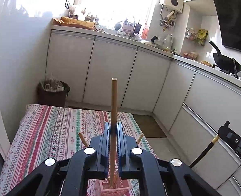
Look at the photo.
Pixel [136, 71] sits 46.9 inches from the camera.
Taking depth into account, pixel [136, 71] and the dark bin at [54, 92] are 30.2 inches apart.
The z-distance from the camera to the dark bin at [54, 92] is 32.7 inches.
